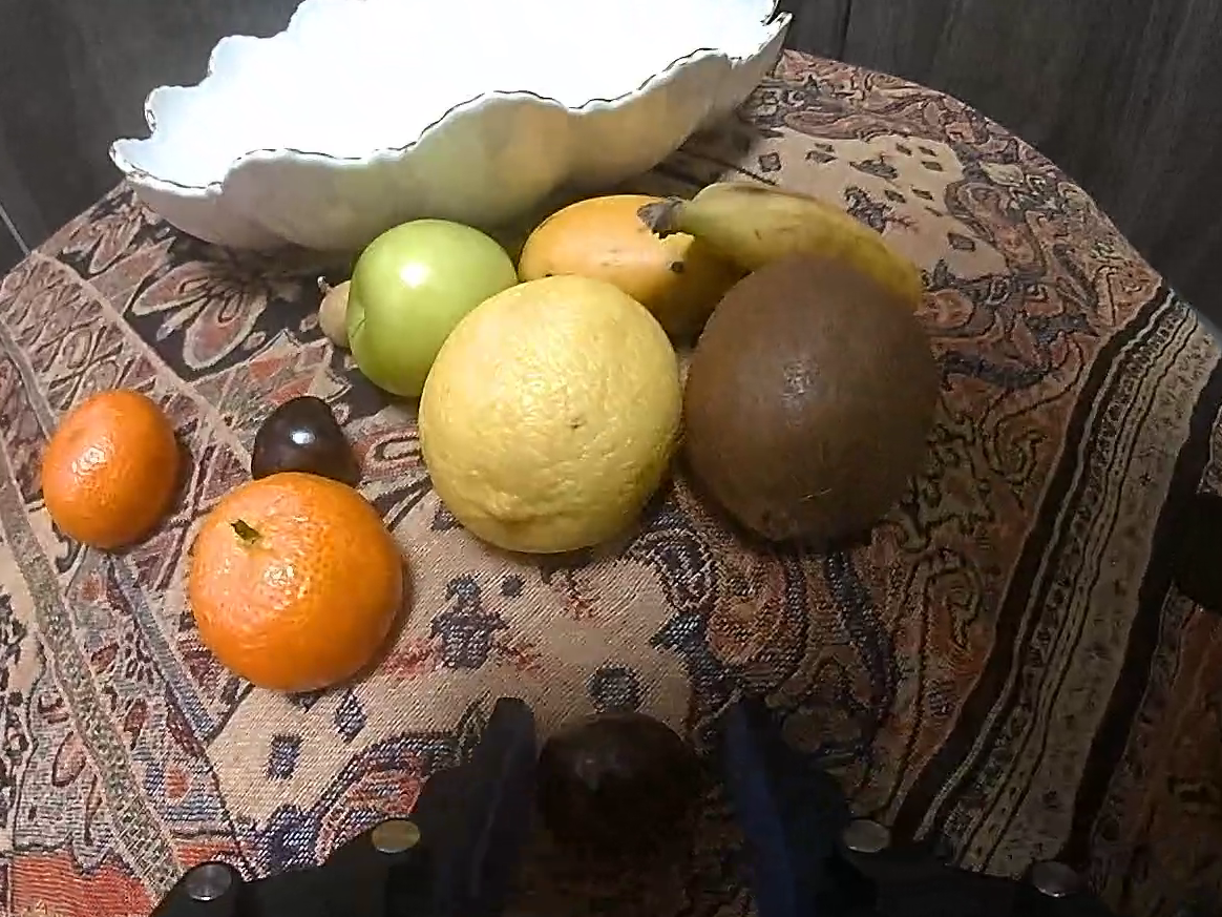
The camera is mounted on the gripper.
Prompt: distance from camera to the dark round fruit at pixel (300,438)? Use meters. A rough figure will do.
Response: 0.14 m

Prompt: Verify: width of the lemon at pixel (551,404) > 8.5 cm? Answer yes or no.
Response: no

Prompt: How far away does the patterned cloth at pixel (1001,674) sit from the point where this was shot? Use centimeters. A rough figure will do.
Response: 13 cm

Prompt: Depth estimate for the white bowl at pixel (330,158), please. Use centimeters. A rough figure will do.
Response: 13 cm

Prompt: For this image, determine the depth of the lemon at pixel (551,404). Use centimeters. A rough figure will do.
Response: 11 cm

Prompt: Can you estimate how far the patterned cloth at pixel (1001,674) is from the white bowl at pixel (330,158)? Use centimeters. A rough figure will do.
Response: 21 cm

